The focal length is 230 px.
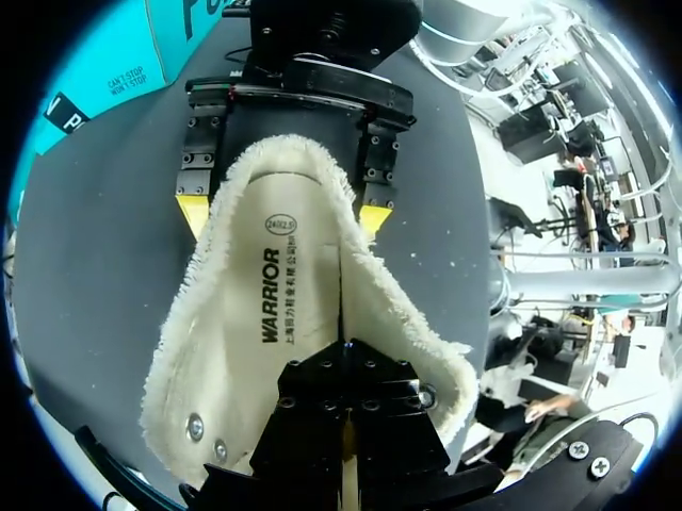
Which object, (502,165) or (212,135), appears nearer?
(212,135)

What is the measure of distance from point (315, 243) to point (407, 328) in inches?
2.68

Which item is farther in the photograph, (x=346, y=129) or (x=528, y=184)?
(x=528, y=184)

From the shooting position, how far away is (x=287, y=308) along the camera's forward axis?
0.383ft

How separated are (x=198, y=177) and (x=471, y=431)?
204.0 centimetres

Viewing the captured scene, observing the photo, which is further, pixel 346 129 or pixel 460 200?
pixel 460 200

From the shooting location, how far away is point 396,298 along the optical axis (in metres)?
0.086

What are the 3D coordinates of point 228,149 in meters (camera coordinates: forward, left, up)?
(0.128, 0.083, 0.079)

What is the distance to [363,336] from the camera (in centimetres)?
10.4

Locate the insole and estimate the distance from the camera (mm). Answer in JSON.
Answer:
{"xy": [289, 267], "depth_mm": 118}

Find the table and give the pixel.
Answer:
(97, 277)

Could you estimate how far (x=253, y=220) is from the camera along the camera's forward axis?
0.111 m

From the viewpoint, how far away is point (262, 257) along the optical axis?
11.3 cm

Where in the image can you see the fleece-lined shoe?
(214,352)

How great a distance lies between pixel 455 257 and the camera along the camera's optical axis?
0.192 m

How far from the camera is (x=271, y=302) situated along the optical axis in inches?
4.48

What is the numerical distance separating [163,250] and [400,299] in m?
0.145

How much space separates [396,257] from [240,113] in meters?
0.167

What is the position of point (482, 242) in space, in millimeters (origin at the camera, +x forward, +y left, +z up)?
(211, -145, 21)

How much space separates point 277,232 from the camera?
0.116 m
